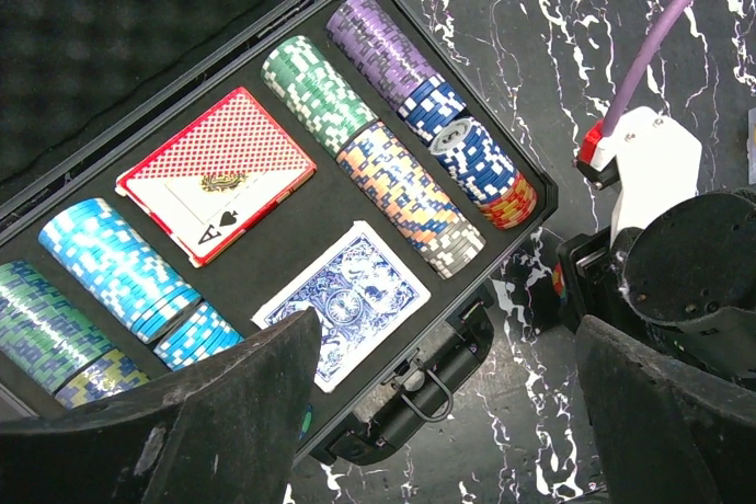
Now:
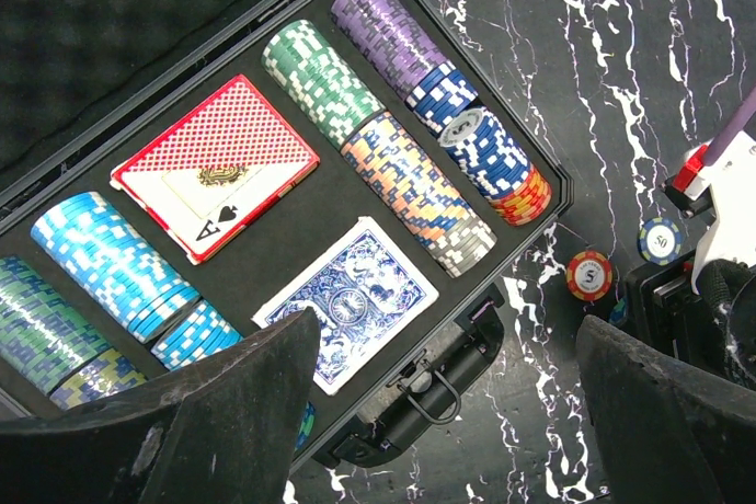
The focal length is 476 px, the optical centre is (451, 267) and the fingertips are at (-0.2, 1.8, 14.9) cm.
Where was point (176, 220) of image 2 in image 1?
[179, 225]
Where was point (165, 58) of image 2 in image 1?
[169, 71]
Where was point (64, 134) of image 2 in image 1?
[71, 143]
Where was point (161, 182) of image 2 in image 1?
[165, 188]
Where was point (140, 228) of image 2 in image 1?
[144, 232]
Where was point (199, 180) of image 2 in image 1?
[202, 186]
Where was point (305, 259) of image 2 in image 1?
[302, 261]
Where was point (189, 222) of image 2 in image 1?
[191, 227]
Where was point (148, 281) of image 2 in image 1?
[152, 283]
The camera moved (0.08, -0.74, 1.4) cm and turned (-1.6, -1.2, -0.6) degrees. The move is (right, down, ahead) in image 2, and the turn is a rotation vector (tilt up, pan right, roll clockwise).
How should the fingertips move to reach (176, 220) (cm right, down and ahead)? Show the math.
In image 1: (179, 225)
Lens distortion: small
With the camera's turn undone = (179, 225) rotated by (1.6, 1.2, 0.6) degrees = (192, 209)
Parallax in x = 192 − 176 = 16 px
Pixels from centre = 192 − 451 = -259 px
Depth = (focal length × move right − pixels from centre × move ahead) ÷ parallax = (476 × 0.08 − (-259) × 1.4) ÷ 16 = (38.08 − (-362.6)) ÷ 16 = 400.68 ÷ 16 = 25.0 cm
Right of the camera = (x − centre x) × depth ÷ focal length = (176 − 451) × 25.0 ÷ 476 = -14.4 cm
Down from the camera = (y − centre y) × depth ÷ focal length = (220 − 267) × 25.0 ÷ 476 = -2.5 cm
From the fingertips = (right, down, depth) − fingertips = (-14.4, -2.5, 25.0) − (-0.2, 1.8, 14.9) = (-14.2, -4.3, 10.1) cm
If I closed now, would that point be between the fingertips? no
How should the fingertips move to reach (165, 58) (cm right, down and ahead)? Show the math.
In image 1: (169, 71)
Lens distortion: small
With the camera's turn undone = (169, 71) rotated by (1.6, 1.2, 0.6) degrees = (181, 55)
Parallax in x = 181 − 165 = 16 px
Pixels from centre = 181 − 451 = -270 px
Depth = (focal length × move right − pixels from centre × move ahead) ÷ parallax = (476 × 0.08 − (-270) × 1.4) ÷ 16 = (38.08 − (-378)) ÷ 16 = 416.08 ÷ 16 = 26.0 cm
Right of the camera ≈ -15.8 cm
Down from the camera ≈ -11.6 cm
From the fingertips = (right, down, depth) − fingertips = (-15.8, -11.6, 26.0) − (-0.2, 1.8, 14.9) = (-15.6, -13.4, 11.1) cm
If I closed now, would that point be between the fingertips? no
